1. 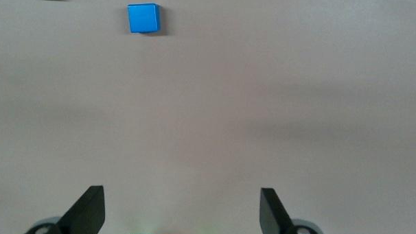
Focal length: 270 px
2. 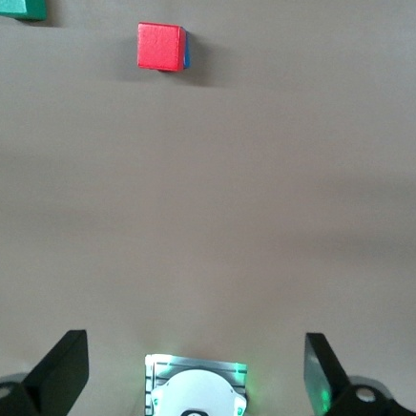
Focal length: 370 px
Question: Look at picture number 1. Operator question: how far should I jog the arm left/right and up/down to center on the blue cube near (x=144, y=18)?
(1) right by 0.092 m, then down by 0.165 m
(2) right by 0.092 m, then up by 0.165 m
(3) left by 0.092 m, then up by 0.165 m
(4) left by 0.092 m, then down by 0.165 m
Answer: (3)

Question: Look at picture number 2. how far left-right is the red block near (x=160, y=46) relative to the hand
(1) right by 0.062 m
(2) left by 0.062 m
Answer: (2)

